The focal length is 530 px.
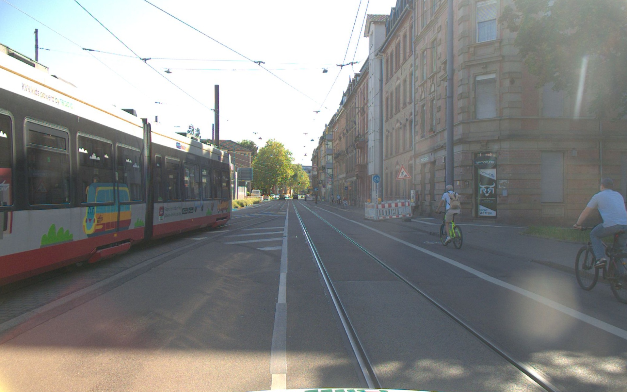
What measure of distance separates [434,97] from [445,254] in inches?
802

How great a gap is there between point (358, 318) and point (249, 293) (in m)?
2.17

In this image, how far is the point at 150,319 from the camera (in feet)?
20.7

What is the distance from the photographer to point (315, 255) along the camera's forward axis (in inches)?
519

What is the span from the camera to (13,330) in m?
5.67

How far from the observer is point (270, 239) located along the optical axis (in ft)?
57.6

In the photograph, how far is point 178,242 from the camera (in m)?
16.2

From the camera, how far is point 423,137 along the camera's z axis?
34.7 meters

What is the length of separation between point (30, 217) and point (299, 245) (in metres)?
9.03

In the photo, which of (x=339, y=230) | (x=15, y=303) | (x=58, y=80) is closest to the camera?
(x=15, y=303)

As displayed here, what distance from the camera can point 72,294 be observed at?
304 inches

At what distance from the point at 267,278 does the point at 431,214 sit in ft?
82.3

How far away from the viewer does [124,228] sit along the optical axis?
38.4 ft

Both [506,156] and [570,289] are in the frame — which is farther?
[506,156]

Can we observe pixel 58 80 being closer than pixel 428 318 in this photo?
No

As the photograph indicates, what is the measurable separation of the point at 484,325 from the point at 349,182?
69343 millimetres

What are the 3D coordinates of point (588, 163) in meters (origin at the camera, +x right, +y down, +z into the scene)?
(12.94, -1.36, 25.26)

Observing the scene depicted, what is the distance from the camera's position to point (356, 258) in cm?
1256

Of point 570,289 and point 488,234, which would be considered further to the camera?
point 488,234

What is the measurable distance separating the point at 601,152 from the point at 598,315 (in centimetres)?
2114

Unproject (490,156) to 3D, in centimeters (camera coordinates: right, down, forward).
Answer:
(841, -168, 2577)

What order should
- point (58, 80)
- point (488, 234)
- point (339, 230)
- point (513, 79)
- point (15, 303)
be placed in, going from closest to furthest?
point (15, 303) → point (58, 80) → point (488, 234) → point (339, 230) → point (513, 79)

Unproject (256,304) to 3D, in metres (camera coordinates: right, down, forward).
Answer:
(-0.85, 1.46, 7.23)
